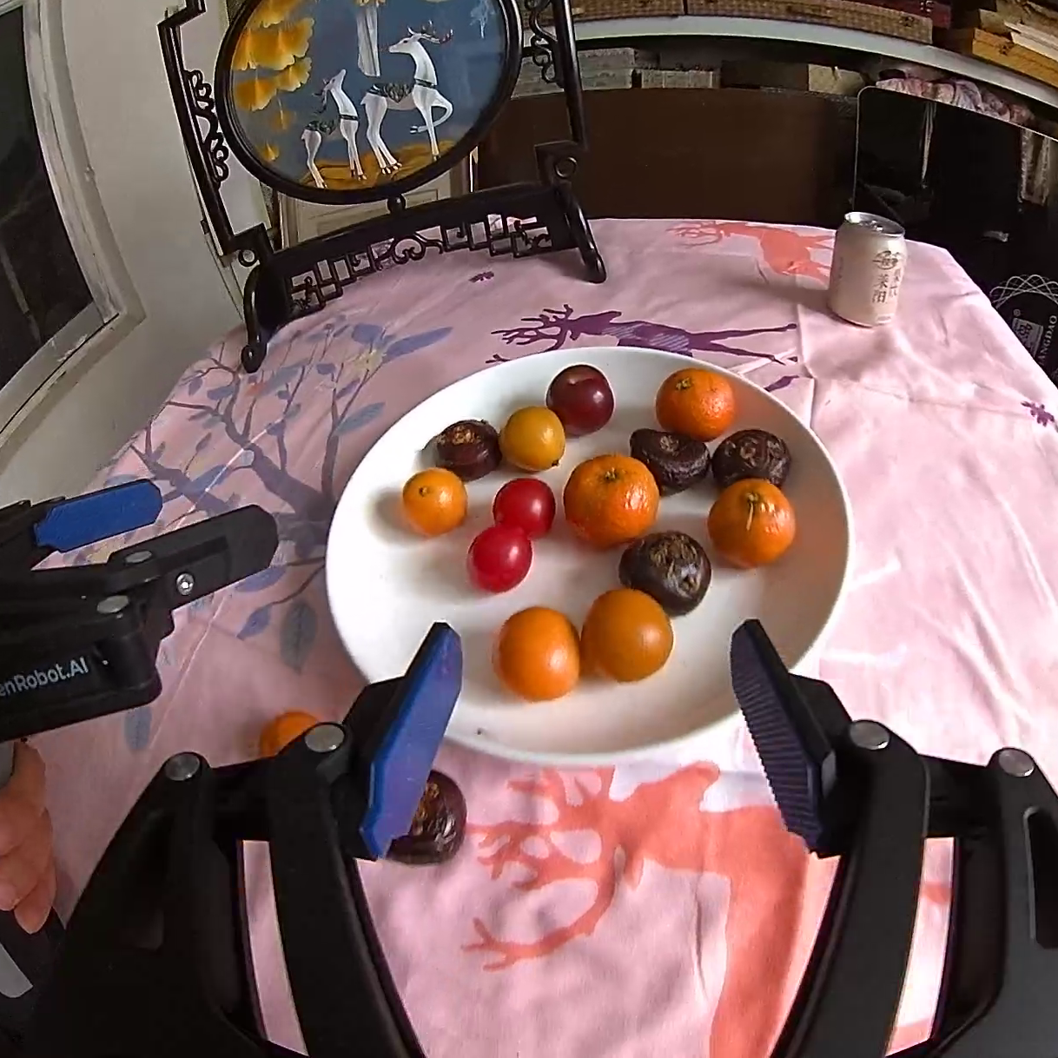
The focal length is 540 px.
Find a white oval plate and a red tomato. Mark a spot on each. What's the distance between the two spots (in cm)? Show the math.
White oval plate: at (392, 581), depth ≈ 25.4 cm
Red tomato: at (522, 503), depth ≈ 25.5 cm
Difference in the image plane ≈ 7.8 cm
Depth difference = 25.5 - 25.4 = 0.1 cm
Total distance = sqrt(difference in the image plane^2 + depth difference^2) = sqrt(7.8^2 + 0.1^2) = 7.8 cm
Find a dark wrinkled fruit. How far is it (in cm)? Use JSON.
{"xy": [440, 816], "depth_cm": 16.9}
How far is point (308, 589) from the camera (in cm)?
26.7
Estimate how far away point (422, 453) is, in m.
0.307
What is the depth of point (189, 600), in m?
0.100
